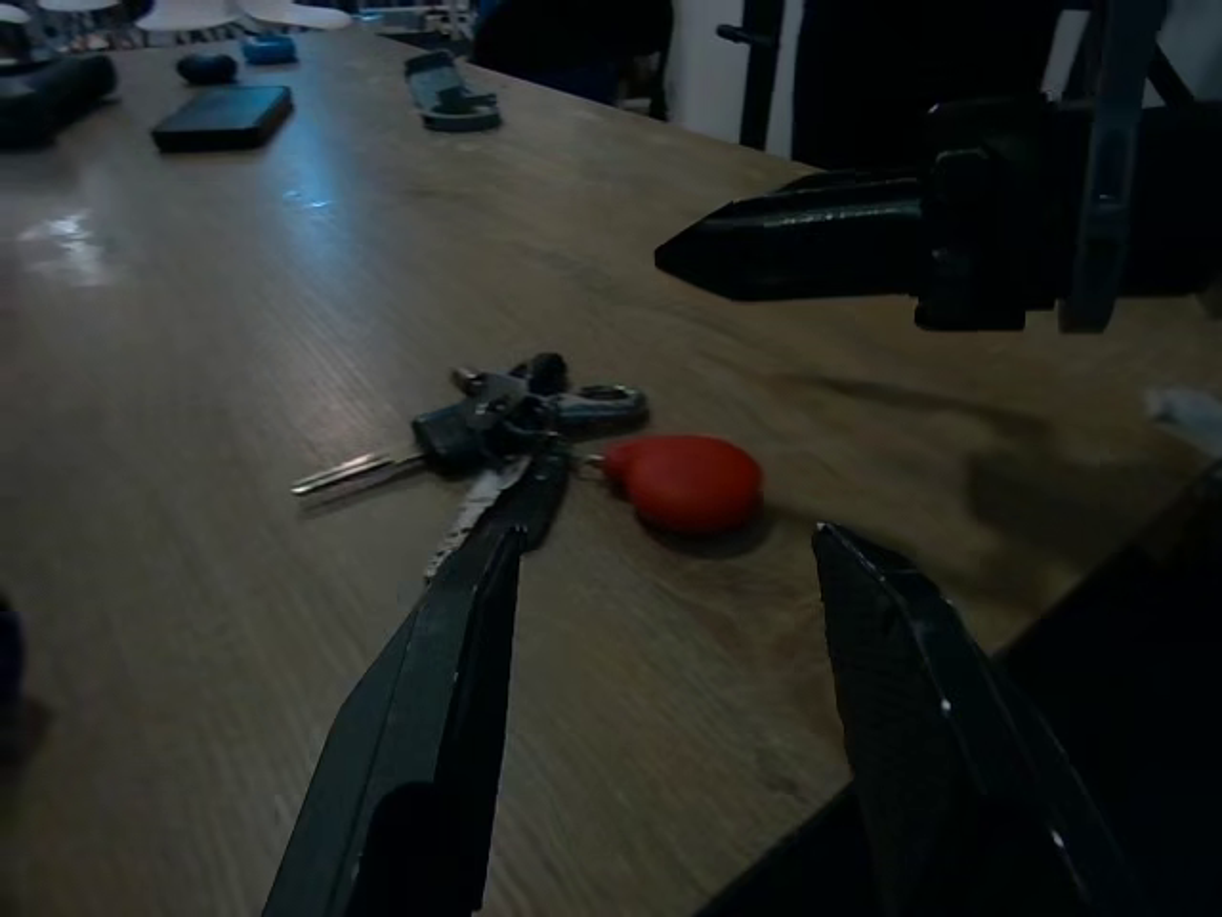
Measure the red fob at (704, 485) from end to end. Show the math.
Actual size: about 4.3 cm
Edges: (621, 485), (760, 485)
Size in pixels = 760 - 621 = 139 px
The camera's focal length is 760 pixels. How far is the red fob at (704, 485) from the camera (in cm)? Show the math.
Distance from the camera = focal length * actual size / size in pixels = 760 * 4.3 / 139 = 23.5 cm
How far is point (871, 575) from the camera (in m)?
0.091
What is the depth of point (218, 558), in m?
0.220
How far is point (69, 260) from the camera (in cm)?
39.8
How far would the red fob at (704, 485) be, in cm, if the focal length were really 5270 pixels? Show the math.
Distance from the camera = focal length * actual size / size in pixels = 5270 * 4.3 / 139 = 163.0 cm
